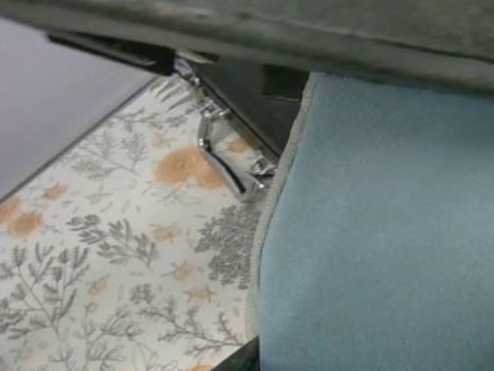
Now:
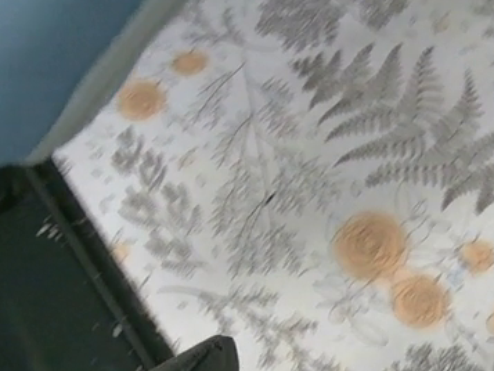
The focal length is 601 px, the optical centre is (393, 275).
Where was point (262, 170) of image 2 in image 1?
out of view
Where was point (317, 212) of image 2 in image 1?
out of view
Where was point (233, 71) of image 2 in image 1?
out of view
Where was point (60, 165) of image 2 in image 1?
out of view
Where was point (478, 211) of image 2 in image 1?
out of view
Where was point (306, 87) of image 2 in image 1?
out of view
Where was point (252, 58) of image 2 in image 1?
hidden
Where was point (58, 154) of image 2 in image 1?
out of view
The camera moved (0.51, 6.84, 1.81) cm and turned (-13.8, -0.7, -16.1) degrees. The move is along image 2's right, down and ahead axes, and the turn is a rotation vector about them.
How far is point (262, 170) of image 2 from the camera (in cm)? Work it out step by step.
Match in image 1: out of view, so can't triangulate
Depth ≈ 34.3 cm
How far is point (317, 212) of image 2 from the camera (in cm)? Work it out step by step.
Match in image 1: out of view, so can't triangulate
Depth ≈ 33.1 cm
